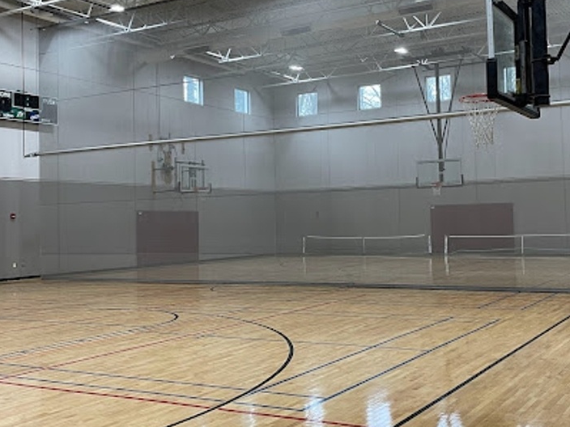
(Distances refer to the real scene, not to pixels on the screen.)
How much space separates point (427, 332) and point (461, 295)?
4.69 m

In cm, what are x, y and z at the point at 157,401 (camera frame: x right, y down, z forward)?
(-104, 154, 605)

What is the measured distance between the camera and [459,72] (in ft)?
50.1

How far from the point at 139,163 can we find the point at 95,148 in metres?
1.33

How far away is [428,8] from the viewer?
49.4 feet

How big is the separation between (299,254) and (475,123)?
5.58 meters

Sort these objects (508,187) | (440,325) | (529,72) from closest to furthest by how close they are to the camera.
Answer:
(529,72), (440,325), (508,187)

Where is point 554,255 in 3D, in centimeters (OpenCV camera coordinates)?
(709, 112, 1872)

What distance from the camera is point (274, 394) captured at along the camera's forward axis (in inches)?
243

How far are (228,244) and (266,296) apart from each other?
4455 millimetres

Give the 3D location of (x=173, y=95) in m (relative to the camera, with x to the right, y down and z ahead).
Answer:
(-2.84, -3.02, 18.57)

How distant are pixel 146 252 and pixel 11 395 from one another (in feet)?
44.6

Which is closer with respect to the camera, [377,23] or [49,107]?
[377,23]

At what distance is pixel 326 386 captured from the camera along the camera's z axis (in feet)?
20.9

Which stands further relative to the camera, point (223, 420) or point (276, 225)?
point (276, 225)

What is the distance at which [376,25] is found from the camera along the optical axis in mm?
16290

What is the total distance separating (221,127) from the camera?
1786 centimetres

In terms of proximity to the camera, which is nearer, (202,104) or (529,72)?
(529,72)

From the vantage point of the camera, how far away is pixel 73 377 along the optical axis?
7210 mm

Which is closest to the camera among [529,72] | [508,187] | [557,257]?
[529,72]

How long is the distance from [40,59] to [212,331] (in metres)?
14.4

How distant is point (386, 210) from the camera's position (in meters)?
18.5

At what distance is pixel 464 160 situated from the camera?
16616mm
